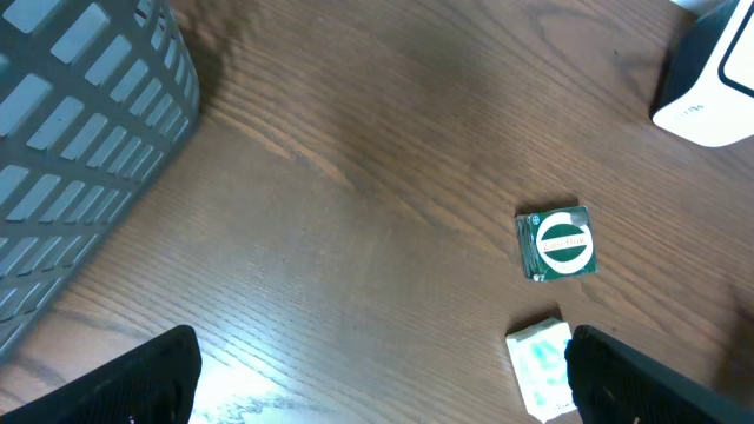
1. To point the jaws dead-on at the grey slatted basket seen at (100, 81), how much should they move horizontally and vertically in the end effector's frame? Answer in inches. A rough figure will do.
5 left; 2 up
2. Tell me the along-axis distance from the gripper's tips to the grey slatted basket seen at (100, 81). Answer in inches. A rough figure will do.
4
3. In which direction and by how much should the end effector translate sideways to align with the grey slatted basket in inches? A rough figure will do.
5 left
